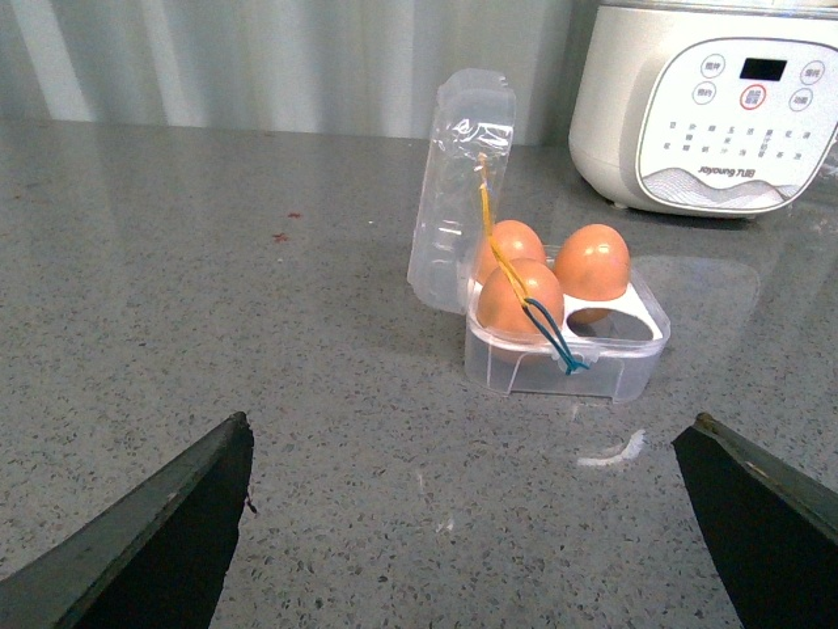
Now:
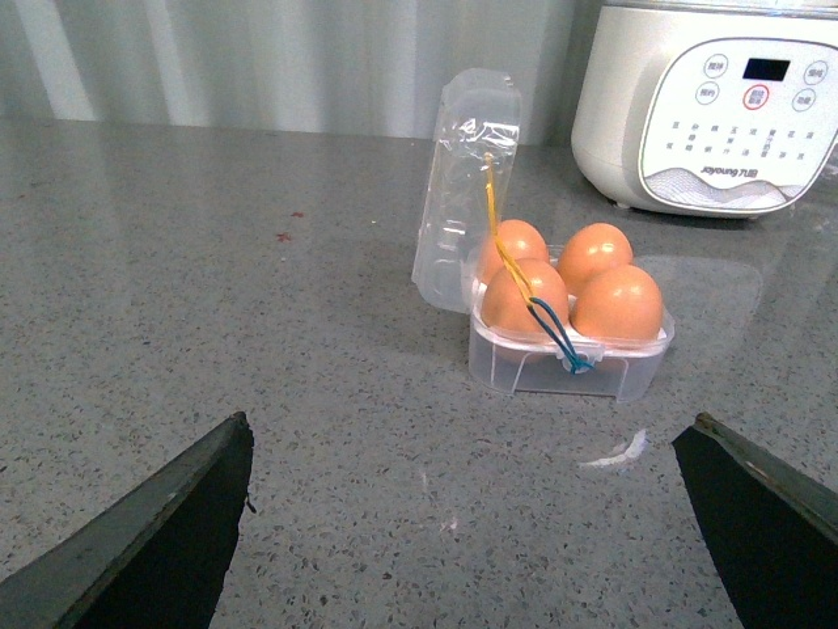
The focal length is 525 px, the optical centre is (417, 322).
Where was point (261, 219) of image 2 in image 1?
[257, 220]
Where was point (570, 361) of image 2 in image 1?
[565, 361]
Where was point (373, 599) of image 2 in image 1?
[369, 602]
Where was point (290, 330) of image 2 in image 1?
[286, 332]
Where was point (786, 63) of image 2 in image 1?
[783, 63]
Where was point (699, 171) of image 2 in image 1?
[697, 170]
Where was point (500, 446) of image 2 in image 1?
[497, 447]
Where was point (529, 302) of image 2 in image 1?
[524, 302]
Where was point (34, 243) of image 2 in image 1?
[30, 244]
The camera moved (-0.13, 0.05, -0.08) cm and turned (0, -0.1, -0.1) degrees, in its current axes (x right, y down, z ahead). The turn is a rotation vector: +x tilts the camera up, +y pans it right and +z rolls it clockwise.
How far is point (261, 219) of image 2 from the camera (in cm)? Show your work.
Match in image 1: (257, 220)
Lens distortion: small
With the camera's turn undone = (257, 220) rotated by (0, 0.1, 0.1) degrees = (258, 220)
Shift in x = 258 - 261 = -3 px, too small to triangulate
Estimated depth ≈ 43.7 cm
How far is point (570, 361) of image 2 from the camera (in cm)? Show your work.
Match in image 1: (565, 361)
Lens distortion: small
With the camera's turn undone = (565, 361) rotated by (0, 0.1, 0.1) degrees = (566, 361)
Shift in x = 566 - 570 = -4 px, too small to triangulate
Estimated depth ≈ 23.8 cm
